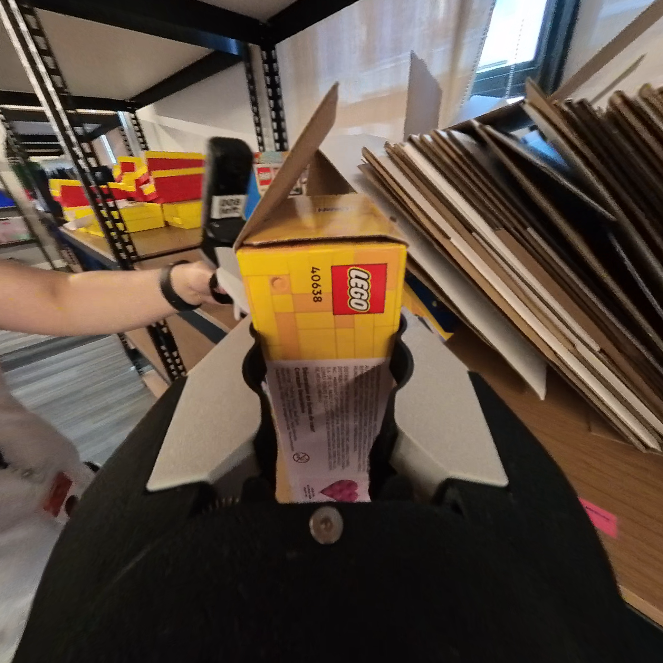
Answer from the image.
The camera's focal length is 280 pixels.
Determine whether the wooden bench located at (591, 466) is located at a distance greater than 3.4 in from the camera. yes
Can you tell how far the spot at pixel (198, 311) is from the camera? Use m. It's 0.52 m away.
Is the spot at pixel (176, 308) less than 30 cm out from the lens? no
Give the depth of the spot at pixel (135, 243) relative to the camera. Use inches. Estimated at 42 in.
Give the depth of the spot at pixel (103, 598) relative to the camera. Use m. The camera is 0.04 m from the spot at pixel (103, 598).
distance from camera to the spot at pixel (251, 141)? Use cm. It's 113 cm away.
